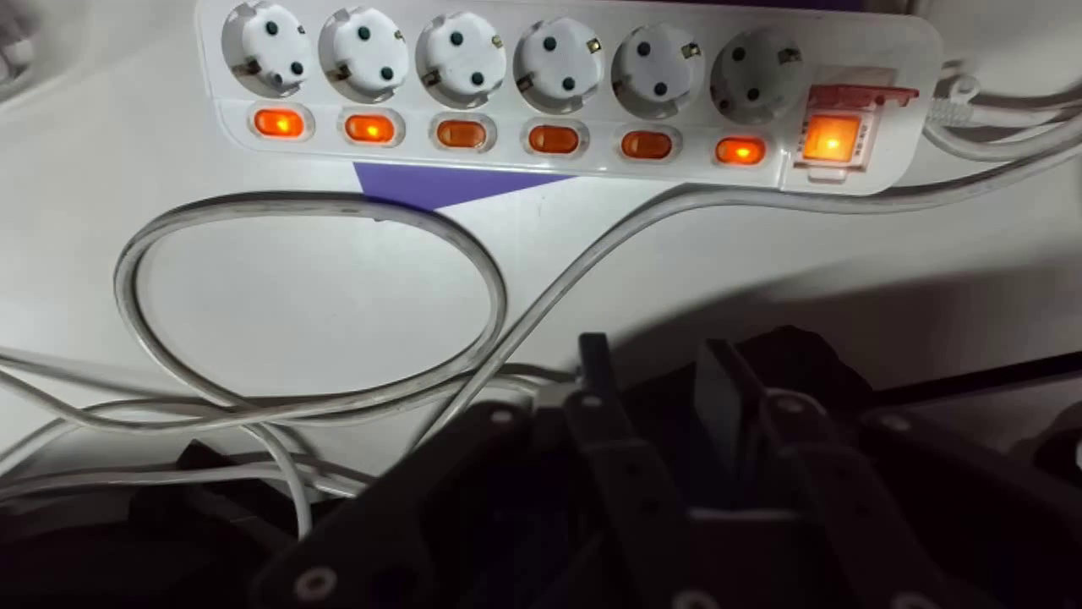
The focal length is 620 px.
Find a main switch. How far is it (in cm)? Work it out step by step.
Location: (833, 137)
Endpoints: (806, 135), (857, 141)
Size in pixels = sqrt((857 - 806)**2 + (141 - 135)**2) = 51 px
Physical size ~ 2.3 cm
Depth = focal length * physical size / size in pixels = 620 * 2.3 / 51 = 28.0 cm
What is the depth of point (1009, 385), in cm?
36.6
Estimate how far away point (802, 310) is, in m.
0.35
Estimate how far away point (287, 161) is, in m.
0.33
